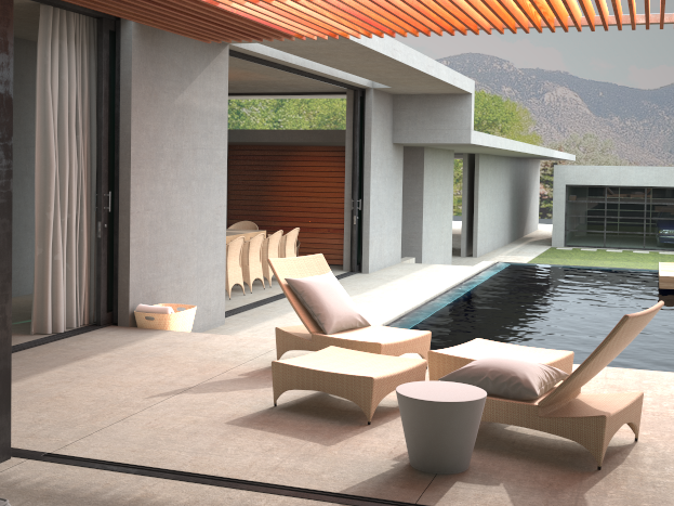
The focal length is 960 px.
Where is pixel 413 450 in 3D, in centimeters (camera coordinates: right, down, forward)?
(39, 101, 502)

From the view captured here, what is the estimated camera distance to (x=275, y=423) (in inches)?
231

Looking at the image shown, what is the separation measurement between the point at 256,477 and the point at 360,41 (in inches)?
274

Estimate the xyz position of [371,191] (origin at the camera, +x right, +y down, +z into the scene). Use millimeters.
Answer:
(609, -1096, 16923)

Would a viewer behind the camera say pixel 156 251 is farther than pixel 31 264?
No

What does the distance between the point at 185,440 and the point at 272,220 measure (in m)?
17.0

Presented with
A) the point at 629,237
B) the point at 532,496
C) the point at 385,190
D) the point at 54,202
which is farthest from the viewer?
the point at 629,237

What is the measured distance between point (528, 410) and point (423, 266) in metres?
13.3

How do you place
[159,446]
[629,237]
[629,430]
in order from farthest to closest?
[629,237] → [629,430] → [159,446]

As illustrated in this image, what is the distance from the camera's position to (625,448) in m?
5.53

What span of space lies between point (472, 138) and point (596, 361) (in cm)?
1295

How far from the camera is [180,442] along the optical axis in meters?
5.40

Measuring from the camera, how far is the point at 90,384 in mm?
6757

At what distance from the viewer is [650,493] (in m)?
4.77

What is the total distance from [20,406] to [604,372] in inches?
172

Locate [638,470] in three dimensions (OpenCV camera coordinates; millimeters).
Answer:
(1575, 1132, 5122)

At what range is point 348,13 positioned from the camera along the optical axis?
24.6 feet

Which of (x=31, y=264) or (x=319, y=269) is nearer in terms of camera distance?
(x=319, y=269)

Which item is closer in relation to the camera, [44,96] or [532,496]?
[532,496]

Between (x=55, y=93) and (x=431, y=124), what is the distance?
1038 cm

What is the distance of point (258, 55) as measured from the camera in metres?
12.1

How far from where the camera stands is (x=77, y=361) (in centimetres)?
751

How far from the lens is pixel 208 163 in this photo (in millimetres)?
10598
